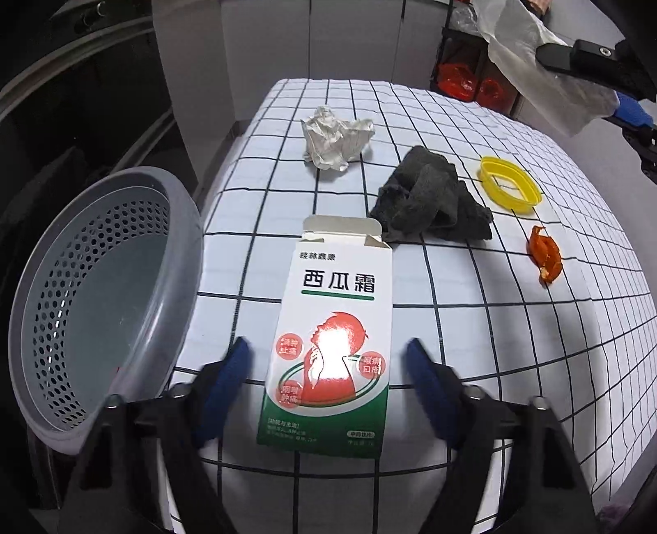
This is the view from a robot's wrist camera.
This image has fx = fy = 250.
Tell me how far into the scene the spot at (326, 135) sits, measured from the camera. (Unit: centimetres) Round it.
About 18 cm.
Guess how far the spot at (385, 336) is from the lens. (Unit: centimetres) Round it.
About 10 cm.
How far away from the viewer does the spot at (260, 349) sit? (Unit: centimetres) Round it.
About 12 cm.
What's the as-the-crow-flies distance from the spot at (315, 368) to the spot at (361, 195)? (Unit: centimetres) Round it.
About 14 cm.
Depth difference? the spot at (327, 172) vs. the spot at (315, 368). (Unit: centimetres) Round it.
About 11 cm.
i need the depth for the spot at (338, 194)
(Unit: centimetres) Round it.
About 19 cm.
What is the distance between the spot at (385, 336) and the spot at (260, 349), measured point to point? (Unit: centimetres) Round it.
About 7 cm.
